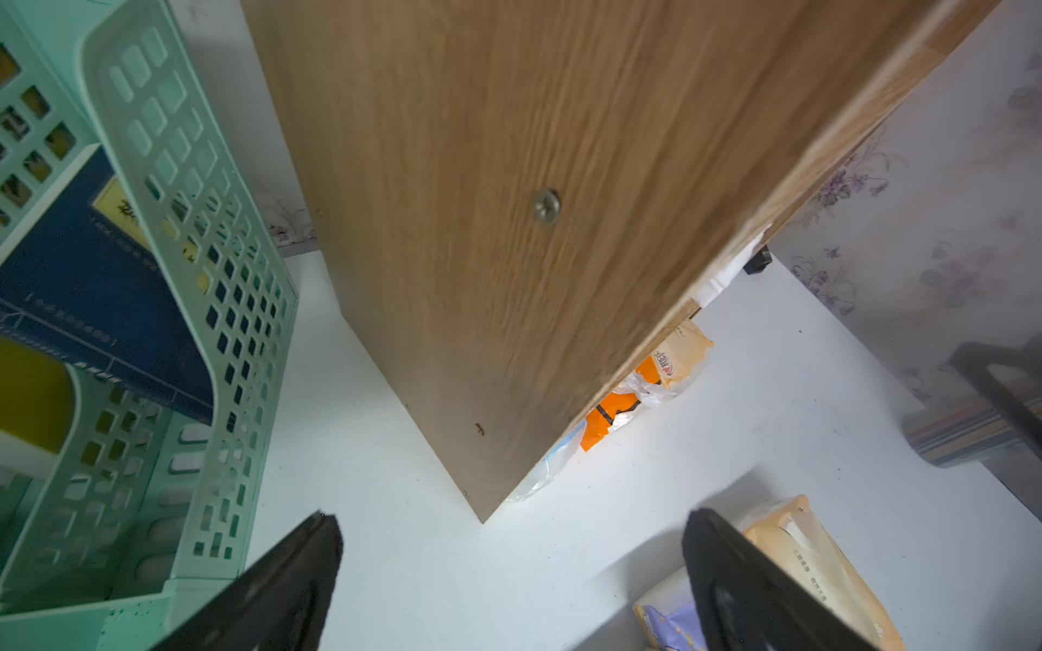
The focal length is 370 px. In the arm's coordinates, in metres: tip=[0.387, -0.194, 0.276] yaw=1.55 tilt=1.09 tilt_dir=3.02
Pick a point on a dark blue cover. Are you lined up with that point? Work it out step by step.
Dark blue cover: at (84, 292)
Going straight down, the gripper lands at: (453, 574)
Gap right in the picture ≈ -0.248 m
Gap up in the picture ≈ 0.130 m
Picture right, in the arm's axes = (cos(yaw), sin(yaw)) = (cos(1.55), sin(1.55)) = (0.021, 1.000)
Picture up, in the arm's axes = (-sin(yaw), cos(yaw)) = (-1.000, 0.021)
Move = gap right · picture right + gap up · picture up = -0.248 · (0.021, 1.000) + 0.130 · (-1.000, 0.021) = (-0.135, -0.245) m
Goal = tip + move = (0.387, -0.194) + (-0.135, -0.245) = (0.252, -0.439) m
Length of the move = √((-0.135)² + (-0.245)²) = 0.280 m
Lined up (within 0.02 m)? 0.280 ≥ 0.02, so no
